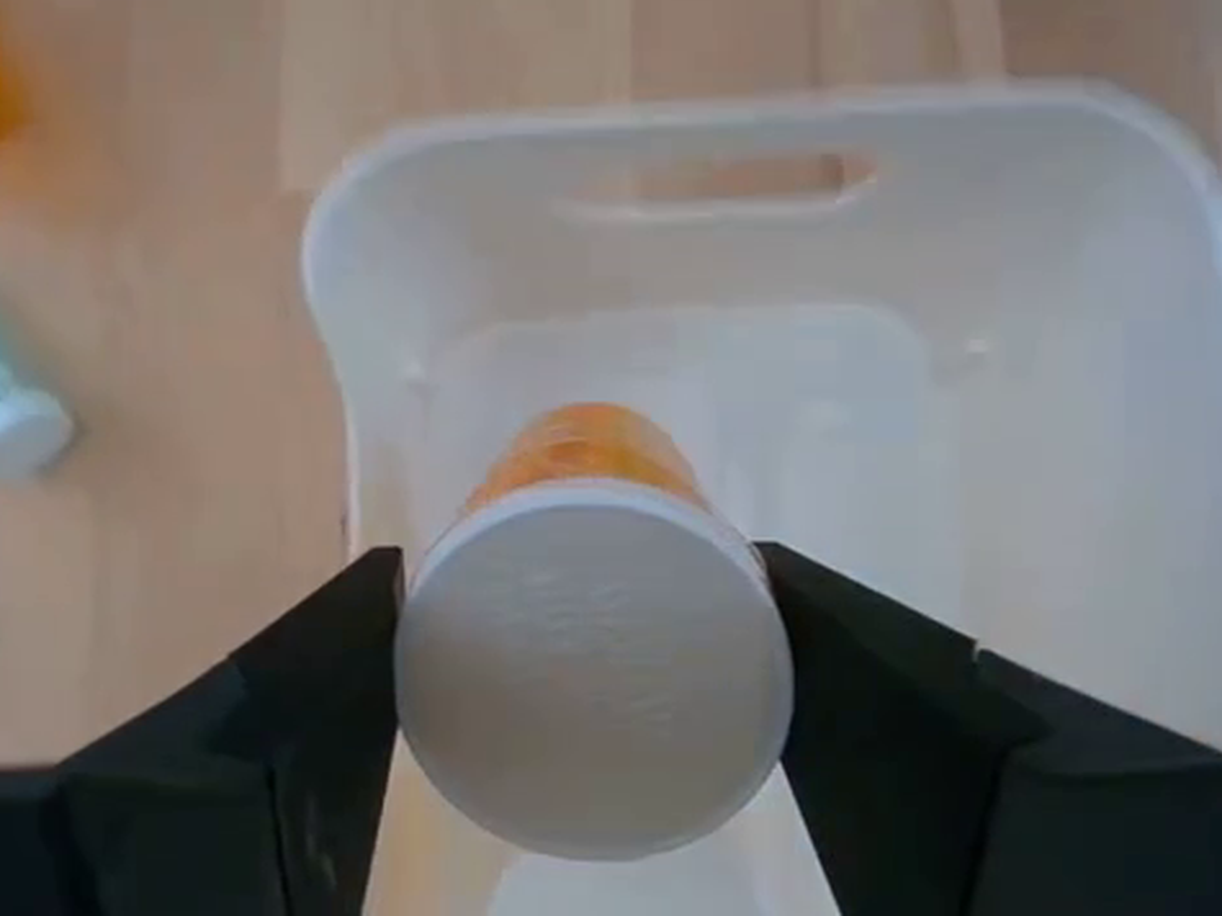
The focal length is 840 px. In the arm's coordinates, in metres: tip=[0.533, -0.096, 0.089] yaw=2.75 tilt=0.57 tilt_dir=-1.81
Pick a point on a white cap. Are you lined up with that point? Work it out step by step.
White cap: at (595, 659)
Going straight down, the gripper lands at: (584, 594)
Gap right in the image ~ 0.001 m
Gap up in the image ~ -0.007 m
Image right, in the arm's axes = (cos(yaw), sin(yaw)) = (cos(2.75), sin(2.75)) = (-0.924, 0.382)
Image up, in the arm's axes = (-sin(yaw), cos(yaw)) = (-0.382, -0.924)
Move = gap right * image right + gap up * image up = 0.001 * (-0.924, 0.382) + (-0.007) * (-0.382, -0.924) = (0.002, 0.007) m
New position = tip + move = (0.533, -0.096) + (0.002, 0.007) = (0.535, -0.089) m
Distance to move = sqrt(0.002**2 + 0.007**2) = 0.007 m
Lined up (within 0.02 m)? 0.007 < 0.02, so yes
